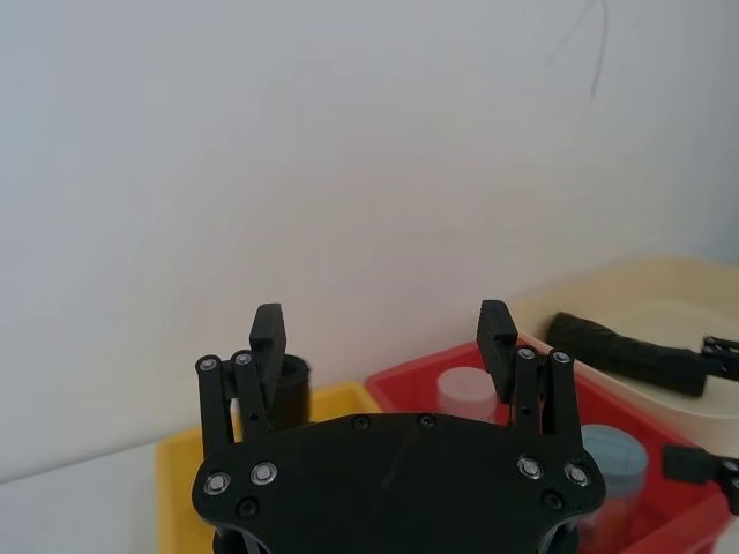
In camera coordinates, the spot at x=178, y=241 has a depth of 40.4 centimeters.
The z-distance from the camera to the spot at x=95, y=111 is 35.3 centimeters.
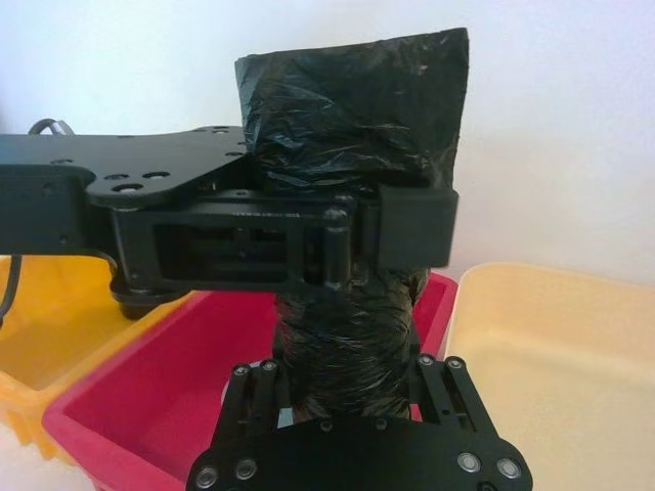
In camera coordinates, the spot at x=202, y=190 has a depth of 9.2 centimeters.
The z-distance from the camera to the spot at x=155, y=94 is 52.8 centimeters.
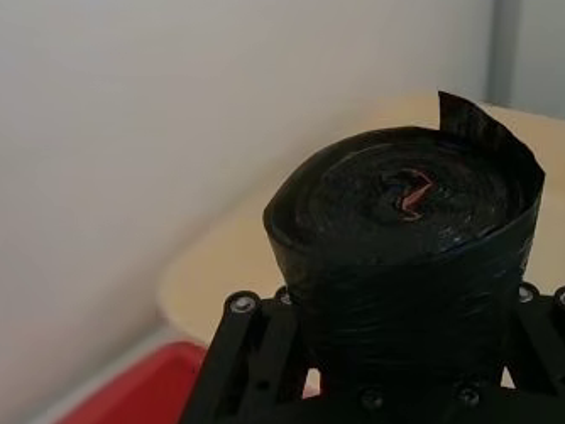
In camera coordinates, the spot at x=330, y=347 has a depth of 14.2 centimeters.
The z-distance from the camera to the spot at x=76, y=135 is 40.1 centimeters.
